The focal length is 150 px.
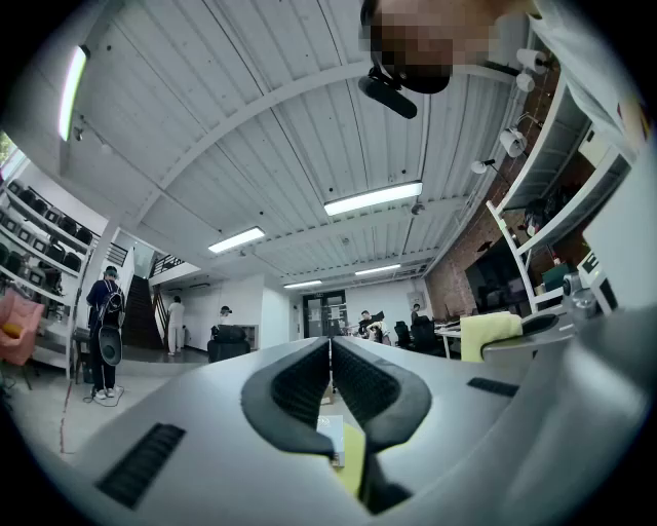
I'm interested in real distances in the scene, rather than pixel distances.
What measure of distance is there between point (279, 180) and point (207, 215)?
4.745 feet

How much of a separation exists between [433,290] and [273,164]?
5447 millimetres

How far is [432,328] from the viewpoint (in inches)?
108.79

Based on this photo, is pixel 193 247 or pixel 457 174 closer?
pixel 457 174

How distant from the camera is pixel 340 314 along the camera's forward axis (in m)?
5.32

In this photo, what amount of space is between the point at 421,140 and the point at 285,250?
3.12 m

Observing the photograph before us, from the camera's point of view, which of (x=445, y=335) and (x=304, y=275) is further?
(x=304, y=275)

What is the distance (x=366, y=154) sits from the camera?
155.9cm

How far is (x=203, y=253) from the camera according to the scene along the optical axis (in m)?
3.17

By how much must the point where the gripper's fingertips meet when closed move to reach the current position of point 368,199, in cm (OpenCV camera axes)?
(46.0, -77.8, 160.5)

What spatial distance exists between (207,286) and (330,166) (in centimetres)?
539.0

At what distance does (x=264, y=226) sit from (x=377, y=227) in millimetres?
2100

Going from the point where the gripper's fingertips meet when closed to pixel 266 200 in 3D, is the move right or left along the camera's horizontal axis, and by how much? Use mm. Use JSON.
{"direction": "left", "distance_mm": 907}

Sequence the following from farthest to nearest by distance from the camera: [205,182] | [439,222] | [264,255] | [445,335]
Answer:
[264,255]
[439,222]
[445,335]
[205,182]

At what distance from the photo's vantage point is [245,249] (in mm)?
3089

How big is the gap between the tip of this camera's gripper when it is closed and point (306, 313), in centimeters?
588.9

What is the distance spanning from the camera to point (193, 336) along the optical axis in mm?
3920

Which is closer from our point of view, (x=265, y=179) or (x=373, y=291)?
(x=265, y=179)

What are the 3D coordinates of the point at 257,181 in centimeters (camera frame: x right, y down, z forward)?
(-91.7, -103.7, 176.8)

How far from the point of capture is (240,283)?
4.32m

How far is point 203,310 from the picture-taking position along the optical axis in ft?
13.77

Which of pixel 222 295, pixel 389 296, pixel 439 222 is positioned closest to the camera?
pixel 439 222

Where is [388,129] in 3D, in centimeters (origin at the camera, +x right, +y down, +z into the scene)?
(63.4, -138.2, 127.3)

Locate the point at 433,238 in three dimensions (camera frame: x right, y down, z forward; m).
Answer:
(2.631, -0.563, 3.404)

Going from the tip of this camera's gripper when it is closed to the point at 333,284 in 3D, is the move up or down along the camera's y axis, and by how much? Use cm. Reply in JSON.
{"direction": "down", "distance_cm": 75.1}

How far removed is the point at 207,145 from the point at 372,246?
3394mm

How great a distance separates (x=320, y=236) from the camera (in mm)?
2695
